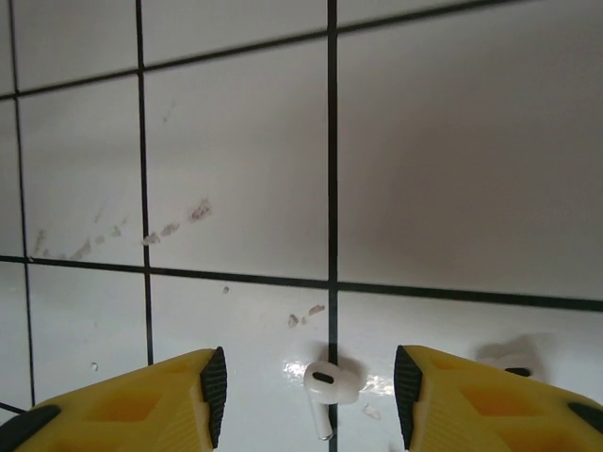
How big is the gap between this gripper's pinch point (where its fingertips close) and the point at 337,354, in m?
0.06

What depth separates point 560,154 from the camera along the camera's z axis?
0.12 metres

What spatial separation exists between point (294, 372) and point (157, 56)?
0.16 m

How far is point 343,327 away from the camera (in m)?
0.15

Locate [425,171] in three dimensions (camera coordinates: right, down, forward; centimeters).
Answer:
(4.5, -2.1, 13.4)

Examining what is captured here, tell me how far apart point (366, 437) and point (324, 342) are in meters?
0.04

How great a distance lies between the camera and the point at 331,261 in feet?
0.49

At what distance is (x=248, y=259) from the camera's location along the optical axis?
6.51 inches

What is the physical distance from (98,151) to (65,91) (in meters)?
0.04

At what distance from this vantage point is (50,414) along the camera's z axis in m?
0.06

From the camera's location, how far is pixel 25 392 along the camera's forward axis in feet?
0.77

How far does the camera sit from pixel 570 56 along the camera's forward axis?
0.378 ft

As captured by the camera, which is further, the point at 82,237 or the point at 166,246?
the point at 82,237

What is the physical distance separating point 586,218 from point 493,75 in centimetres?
5.5

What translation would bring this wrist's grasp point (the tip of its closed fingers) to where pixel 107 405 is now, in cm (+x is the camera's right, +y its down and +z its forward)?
(-3.7, -0.2, -2.6)

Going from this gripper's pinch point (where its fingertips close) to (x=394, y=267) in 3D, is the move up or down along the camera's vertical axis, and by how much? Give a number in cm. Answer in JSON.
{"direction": "up", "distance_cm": 2.0}

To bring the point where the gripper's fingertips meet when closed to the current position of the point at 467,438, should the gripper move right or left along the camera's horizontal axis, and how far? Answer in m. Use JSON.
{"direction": "right", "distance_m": 0.022}

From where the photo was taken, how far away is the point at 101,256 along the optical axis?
20.2 cm

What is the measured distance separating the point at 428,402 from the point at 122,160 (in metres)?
0.18

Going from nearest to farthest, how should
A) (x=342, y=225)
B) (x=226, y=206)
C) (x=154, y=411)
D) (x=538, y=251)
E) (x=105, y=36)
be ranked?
(x=154, y=411) < (x=538, y=251) < (x=342, y=225) < (x=226, y=206) < (x=105, y=36)

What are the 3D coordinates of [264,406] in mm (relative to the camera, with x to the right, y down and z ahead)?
(-17, 80, 167)

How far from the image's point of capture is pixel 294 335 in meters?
0.16

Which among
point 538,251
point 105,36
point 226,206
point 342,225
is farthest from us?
point 105,36

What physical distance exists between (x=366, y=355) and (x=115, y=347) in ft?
0.46

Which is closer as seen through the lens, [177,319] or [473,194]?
[473,194]

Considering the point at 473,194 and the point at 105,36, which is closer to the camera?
the point at 473,194

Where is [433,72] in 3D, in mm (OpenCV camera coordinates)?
(47, -56, 131)
